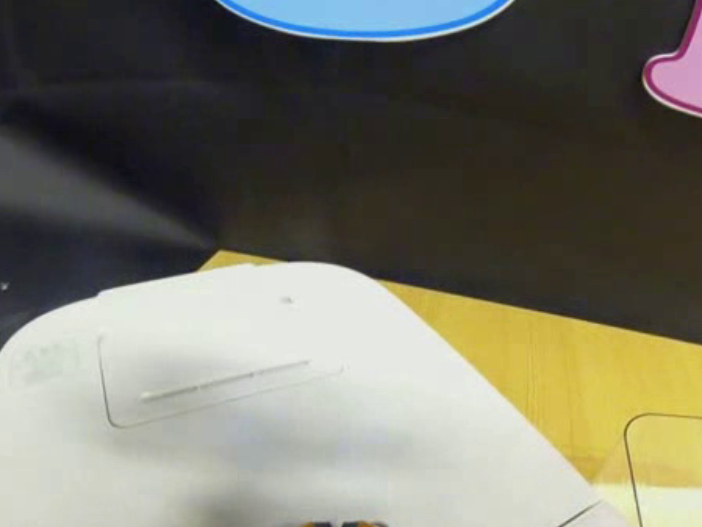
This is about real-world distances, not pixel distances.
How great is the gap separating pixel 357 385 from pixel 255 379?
0.149 ft

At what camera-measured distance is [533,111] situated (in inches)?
16.42

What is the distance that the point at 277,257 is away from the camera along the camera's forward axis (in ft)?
2.108

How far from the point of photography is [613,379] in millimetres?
514

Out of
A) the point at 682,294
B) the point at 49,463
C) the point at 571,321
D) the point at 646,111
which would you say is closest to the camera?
the point at 49,463

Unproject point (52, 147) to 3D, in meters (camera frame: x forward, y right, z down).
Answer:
(0.544, -0.375, -0.179)

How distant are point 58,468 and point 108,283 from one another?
0.576 meters

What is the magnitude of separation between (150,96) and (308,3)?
8.16 inches

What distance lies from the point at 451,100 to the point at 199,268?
0.444 meters

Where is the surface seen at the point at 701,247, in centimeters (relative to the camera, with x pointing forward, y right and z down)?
(46.1, 38.9, -3.2)

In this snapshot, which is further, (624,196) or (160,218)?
(160,218)

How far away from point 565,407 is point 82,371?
0.460m

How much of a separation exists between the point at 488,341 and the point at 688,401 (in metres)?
0.269

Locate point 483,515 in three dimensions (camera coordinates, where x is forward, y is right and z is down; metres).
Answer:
(0.156, 0.050, 0.102)

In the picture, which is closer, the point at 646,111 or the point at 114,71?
the point at 646,111

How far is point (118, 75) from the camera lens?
1.514 ft

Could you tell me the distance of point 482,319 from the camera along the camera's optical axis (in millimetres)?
605

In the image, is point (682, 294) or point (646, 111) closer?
point (646, 111)

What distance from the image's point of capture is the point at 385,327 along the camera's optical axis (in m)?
0.253

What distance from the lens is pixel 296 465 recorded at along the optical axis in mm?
174

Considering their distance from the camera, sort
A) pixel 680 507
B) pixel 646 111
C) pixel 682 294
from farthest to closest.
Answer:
pixel 682 294 → pixel 646 111 → pixel 680 507

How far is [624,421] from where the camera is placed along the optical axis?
0.457 m

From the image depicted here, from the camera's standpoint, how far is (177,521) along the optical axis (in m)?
0.145
